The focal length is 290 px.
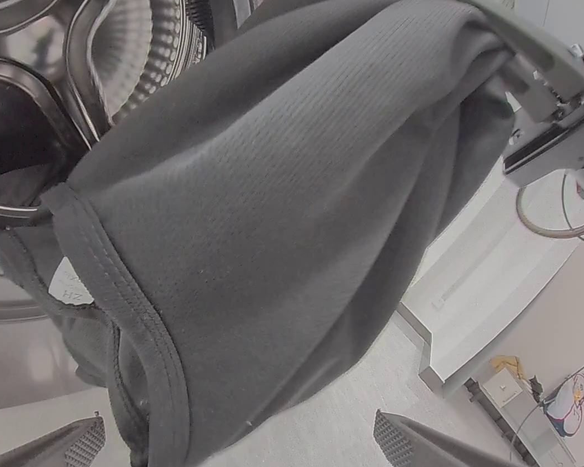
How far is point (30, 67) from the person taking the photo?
27.9 cm

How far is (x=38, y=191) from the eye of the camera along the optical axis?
0.295 metres

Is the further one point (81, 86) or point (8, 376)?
point (81, 86)

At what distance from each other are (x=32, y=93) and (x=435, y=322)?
8.942 feet

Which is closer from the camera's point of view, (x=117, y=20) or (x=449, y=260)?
(x=117, y=20)

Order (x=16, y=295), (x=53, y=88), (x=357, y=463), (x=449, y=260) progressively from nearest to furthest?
1. (x=16, y=295)
2. (x=53, y=88)
3. (x=357, y=463)
4. (x=449, y=260)

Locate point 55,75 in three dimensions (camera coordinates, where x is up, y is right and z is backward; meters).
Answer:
(0.253, -0.331, -0.315)

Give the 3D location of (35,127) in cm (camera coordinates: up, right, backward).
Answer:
(18.7, -39.3, -33.8)

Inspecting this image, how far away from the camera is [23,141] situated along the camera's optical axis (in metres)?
0.331

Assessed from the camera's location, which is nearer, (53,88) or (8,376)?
(8,376)

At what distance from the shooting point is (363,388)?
105.9 centimetres

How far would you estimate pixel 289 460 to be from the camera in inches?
21.67

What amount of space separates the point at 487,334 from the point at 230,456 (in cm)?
160.3

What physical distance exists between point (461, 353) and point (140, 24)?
1978mm

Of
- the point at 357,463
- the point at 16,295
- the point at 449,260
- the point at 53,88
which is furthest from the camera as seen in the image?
the point at 449,260

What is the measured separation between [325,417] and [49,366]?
0.758m

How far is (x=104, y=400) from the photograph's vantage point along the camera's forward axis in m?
0.390

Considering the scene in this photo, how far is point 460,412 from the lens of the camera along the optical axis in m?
1.624

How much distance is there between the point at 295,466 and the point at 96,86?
2.840 feet

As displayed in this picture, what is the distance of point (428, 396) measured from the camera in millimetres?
1470

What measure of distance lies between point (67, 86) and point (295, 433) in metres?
0.881

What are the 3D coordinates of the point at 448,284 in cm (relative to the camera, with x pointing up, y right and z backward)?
(-38.4, 130.3, -227.3)

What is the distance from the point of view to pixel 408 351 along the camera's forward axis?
186.2 centimetres
